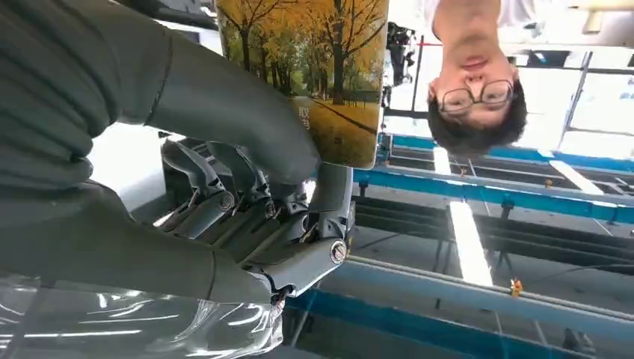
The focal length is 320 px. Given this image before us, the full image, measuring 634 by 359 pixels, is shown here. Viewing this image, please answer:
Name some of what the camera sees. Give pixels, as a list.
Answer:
- card (314, 67)

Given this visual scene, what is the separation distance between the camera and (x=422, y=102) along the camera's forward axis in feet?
25.236
